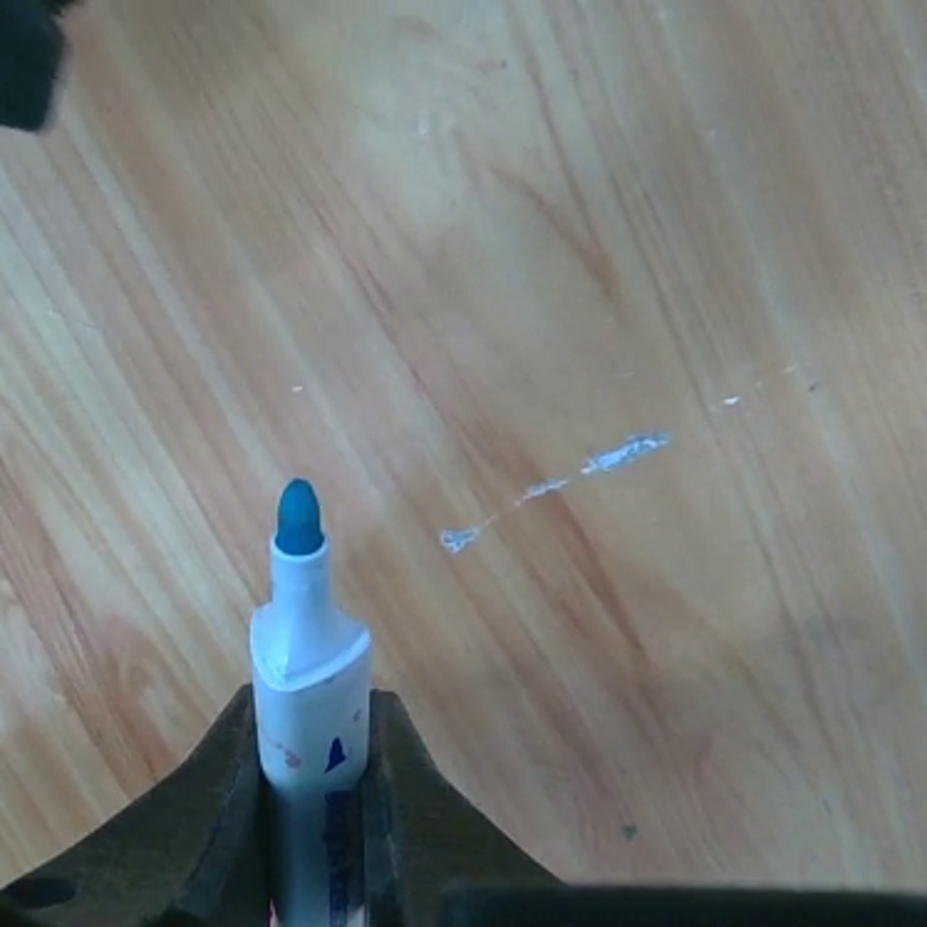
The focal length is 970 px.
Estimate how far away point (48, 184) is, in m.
0.171
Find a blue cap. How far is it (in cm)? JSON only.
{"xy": [298, 539], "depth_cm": 8.7}
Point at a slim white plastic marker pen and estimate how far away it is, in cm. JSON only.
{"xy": [308, 645], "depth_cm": 9.2}
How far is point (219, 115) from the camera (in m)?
0.161
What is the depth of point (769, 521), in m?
0.161
